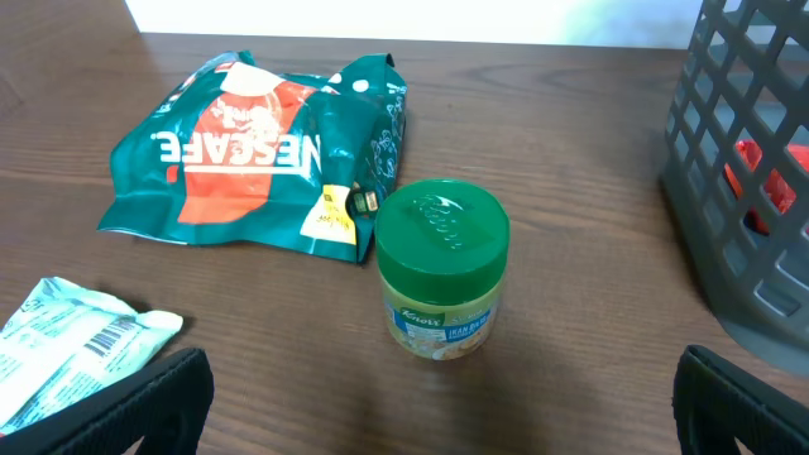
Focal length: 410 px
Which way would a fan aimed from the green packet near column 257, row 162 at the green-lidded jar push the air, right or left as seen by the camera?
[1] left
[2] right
2
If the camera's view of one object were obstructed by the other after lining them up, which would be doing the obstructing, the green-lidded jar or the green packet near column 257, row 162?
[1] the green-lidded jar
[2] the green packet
1
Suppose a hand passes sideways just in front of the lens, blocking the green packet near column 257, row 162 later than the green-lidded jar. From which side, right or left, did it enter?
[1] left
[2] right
2
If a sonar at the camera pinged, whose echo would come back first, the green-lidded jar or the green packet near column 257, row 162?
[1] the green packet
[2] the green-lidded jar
2
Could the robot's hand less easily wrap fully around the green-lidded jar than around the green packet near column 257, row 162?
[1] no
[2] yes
1
